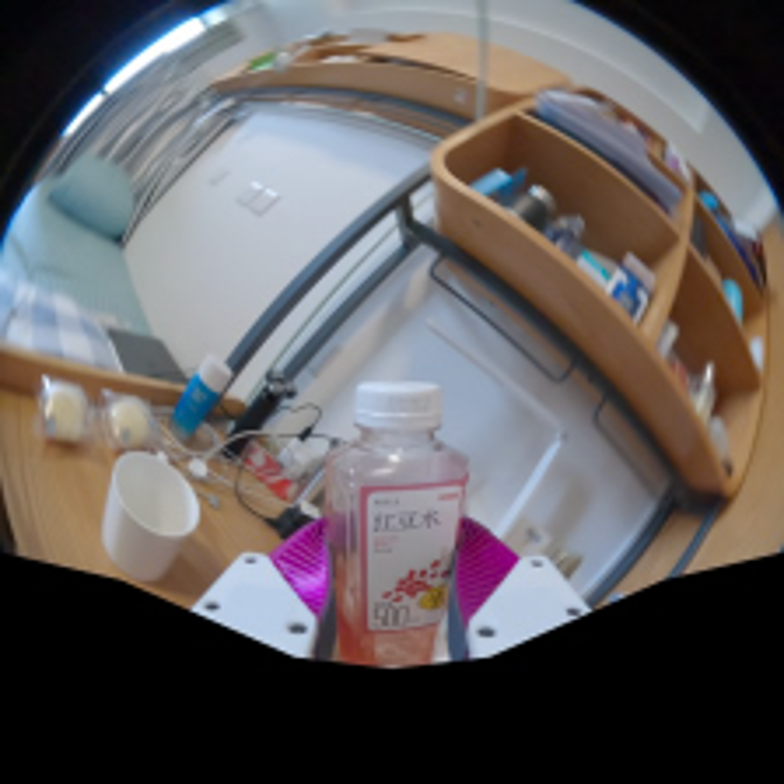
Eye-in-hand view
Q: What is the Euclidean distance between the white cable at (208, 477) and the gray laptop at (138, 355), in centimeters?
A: 39.1
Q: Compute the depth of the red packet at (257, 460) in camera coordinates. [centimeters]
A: 47.3
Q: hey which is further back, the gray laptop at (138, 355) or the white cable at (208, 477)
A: gray laptop
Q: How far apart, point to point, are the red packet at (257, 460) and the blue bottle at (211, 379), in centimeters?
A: 19.4
